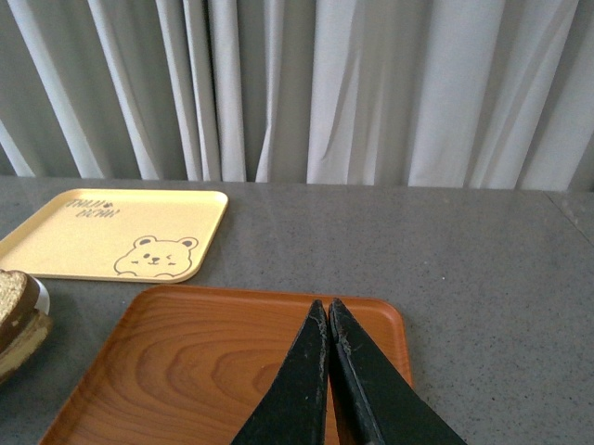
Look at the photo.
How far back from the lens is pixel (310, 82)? The range from the camera to pixel (310, 82) is 59.7 centimeters.
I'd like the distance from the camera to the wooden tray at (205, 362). The wooden tray at (205, 362) has a depth from the camera of 36.4 centimeters.
